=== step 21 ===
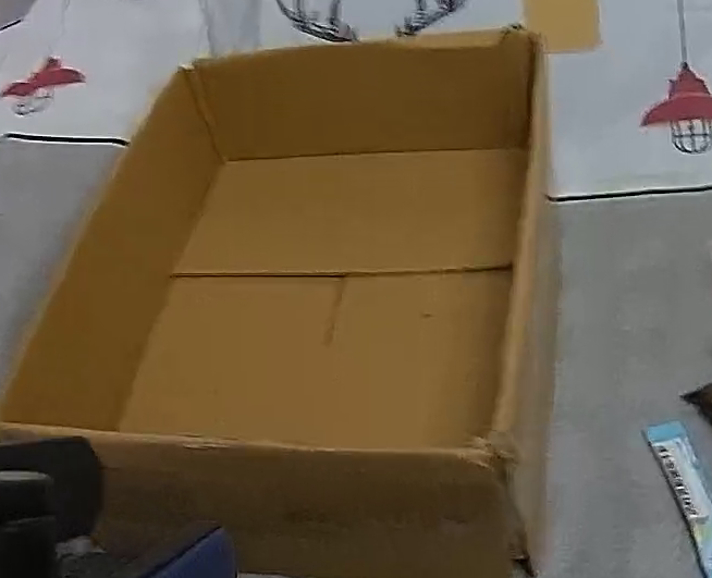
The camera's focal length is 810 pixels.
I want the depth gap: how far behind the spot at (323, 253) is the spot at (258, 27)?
0.113 metres
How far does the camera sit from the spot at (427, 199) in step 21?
0.596 metres
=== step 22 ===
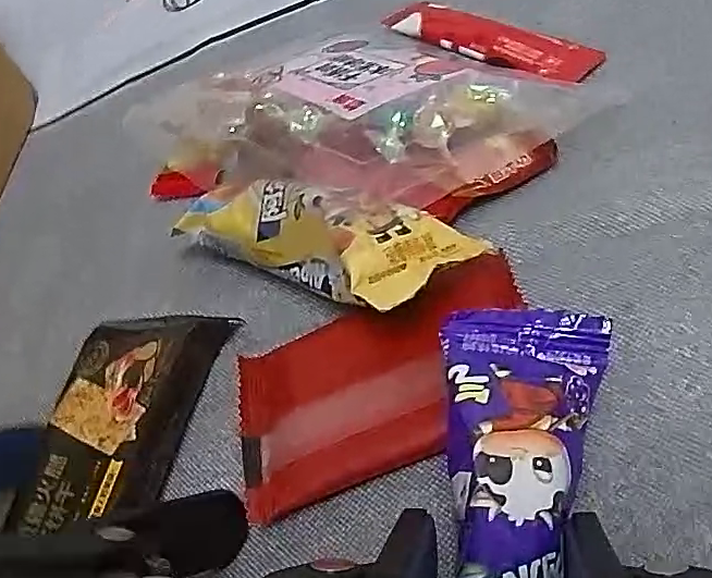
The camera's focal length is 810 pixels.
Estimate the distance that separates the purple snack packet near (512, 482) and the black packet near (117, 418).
0.126 metres
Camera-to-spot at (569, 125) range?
0.249 metres
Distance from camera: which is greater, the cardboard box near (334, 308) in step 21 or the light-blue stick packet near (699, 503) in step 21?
The cardboard box
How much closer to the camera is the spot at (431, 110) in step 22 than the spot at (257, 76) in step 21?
0.360 metres
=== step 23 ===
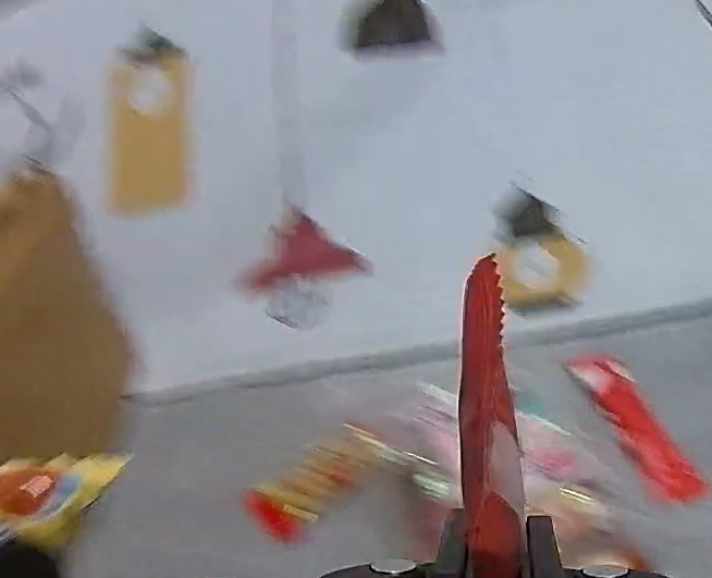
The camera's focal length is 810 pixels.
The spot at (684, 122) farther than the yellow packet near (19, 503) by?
0.264 metres
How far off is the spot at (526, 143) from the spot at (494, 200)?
0.042 metres
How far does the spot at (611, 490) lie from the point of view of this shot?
0.321 metres
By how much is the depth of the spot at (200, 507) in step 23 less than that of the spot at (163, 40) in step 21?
0.287 metres
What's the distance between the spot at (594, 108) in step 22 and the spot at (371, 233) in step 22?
0.090 metres
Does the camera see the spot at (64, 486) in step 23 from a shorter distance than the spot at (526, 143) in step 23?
Yes
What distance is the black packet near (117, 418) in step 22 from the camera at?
0.219 metres
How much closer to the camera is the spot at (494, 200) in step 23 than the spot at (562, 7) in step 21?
0.158 metres
